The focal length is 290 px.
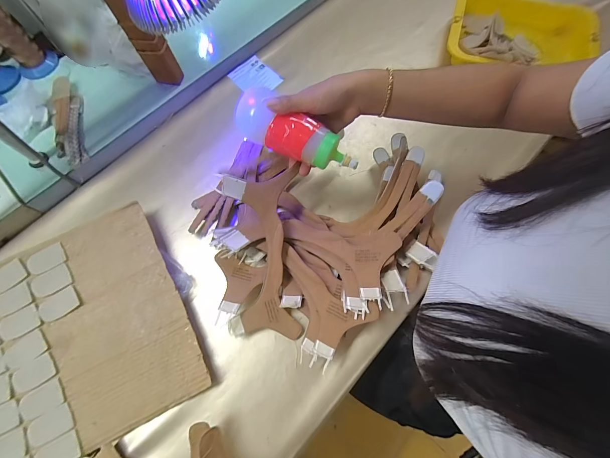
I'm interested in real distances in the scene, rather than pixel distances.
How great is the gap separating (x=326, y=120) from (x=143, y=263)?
0.327m

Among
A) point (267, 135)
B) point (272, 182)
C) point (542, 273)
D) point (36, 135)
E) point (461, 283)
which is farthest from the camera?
point (36, 135)

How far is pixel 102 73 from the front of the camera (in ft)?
1.753

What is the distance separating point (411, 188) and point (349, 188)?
97 millimetres

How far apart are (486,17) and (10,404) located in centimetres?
99.1

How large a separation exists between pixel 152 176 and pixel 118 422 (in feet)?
1.163

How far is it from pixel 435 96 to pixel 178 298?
43.1cm

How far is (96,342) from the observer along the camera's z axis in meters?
0.385

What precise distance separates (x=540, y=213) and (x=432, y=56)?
499mm

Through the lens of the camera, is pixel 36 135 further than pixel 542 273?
Yes

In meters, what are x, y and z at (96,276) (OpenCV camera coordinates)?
(-0.297, 0.067, 0.407)

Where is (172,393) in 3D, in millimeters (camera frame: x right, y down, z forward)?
(-171, 212, 369)

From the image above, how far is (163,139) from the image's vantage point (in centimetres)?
50.6

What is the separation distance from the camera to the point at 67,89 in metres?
0.511

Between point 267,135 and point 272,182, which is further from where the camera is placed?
point 272,182

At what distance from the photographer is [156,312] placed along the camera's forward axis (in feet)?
1.299

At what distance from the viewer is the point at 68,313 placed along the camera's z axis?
0.390 metres

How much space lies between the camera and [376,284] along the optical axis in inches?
14.62

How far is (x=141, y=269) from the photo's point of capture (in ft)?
1.345

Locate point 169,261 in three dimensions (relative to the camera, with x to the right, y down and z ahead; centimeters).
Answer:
(-20.0, 4.9, 42.5)

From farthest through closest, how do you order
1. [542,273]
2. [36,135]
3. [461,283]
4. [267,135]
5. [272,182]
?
[36,135], [272,182], [267,135], [461,283], [542,273]

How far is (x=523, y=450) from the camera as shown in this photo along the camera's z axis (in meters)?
0.164

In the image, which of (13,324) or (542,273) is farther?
(13,324)
